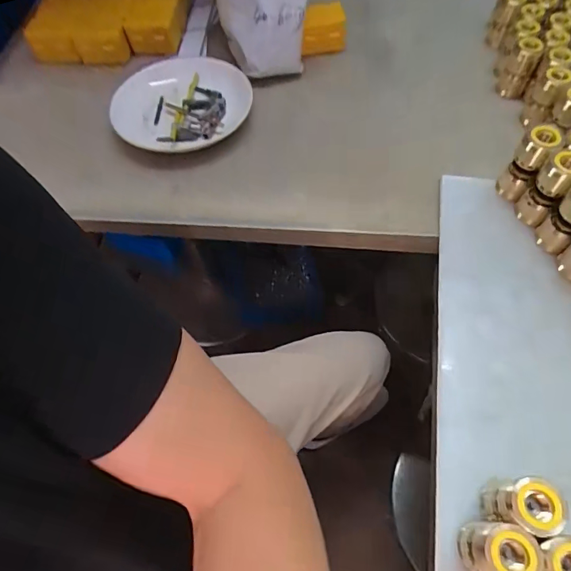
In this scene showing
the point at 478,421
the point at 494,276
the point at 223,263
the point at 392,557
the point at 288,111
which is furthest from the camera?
the point at 223,263

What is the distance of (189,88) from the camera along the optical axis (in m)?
0.64

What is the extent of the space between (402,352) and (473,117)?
66.4 centimetres

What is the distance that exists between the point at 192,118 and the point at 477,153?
1.656 feet

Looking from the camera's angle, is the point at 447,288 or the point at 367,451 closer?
the point at 447,288

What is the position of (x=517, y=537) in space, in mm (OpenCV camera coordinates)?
(171, 186, 313)

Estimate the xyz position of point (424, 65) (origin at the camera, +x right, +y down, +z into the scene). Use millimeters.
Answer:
(244, -388, 745)

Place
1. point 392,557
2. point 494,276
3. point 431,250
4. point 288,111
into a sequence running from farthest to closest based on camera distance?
point 392,557, point 288,111, point 431,250, point 494,276

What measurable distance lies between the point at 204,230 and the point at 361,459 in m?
0.85

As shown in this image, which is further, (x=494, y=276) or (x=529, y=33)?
(x=529, y=33)

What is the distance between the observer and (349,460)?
1146 mm

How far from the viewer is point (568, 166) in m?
0.45

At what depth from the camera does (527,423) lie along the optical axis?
15.94 inches

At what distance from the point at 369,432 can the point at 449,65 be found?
887 mm

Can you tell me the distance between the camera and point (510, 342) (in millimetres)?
443

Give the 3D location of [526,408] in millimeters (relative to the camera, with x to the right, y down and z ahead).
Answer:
(234, 119, 411)

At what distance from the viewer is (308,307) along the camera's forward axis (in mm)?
1301

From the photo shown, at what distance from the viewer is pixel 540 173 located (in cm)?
47.0

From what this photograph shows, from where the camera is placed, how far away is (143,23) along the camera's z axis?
0.65 meters

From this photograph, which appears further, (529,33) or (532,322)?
(529,33)

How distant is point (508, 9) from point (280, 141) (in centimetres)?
40.7

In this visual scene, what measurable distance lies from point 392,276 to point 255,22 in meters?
0.77

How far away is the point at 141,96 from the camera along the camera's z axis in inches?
24.30
